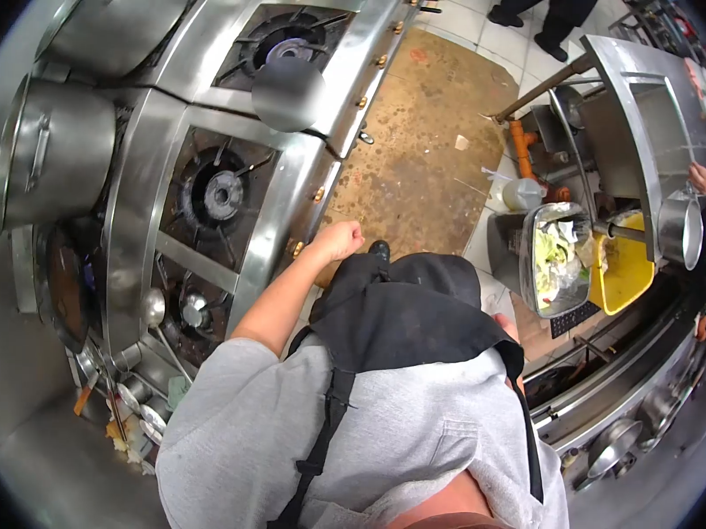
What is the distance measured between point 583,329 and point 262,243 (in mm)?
1892

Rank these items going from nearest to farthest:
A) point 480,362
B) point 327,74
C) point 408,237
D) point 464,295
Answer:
point 480,362, point 327,74, point 464,295, point 408,237

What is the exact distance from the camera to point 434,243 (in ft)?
4.171

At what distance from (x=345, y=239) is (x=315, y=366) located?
34.5 centimetres

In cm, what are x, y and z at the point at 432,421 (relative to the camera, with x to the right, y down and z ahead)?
(6.5, 12.9, 18.9)

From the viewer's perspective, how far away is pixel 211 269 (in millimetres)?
598

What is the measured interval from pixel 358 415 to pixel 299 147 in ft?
1.748

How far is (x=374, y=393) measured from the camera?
198mm

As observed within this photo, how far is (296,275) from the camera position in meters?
0.443

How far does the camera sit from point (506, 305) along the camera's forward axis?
49.20 inches

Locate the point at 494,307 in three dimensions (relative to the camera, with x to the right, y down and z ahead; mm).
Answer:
(732, 225, 1266)

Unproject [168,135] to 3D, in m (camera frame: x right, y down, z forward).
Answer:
(-0.481, -0.336, 0.529)

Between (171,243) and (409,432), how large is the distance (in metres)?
0.704

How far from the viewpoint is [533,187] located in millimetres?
969

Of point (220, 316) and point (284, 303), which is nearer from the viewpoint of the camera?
point (284, 303)

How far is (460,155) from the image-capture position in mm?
1178

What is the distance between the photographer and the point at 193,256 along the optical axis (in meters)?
0.601

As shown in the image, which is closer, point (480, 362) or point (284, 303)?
point (480, 362)

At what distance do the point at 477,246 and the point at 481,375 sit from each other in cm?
112.1

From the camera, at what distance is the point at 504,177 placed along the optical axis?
1143 mm

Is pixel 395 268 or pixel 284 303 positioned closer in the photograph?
pixel 284 303

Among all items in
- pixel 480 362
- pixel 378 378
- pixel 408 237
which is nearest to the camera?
pixel 378 378

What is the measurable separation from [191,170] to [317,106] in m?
0.378
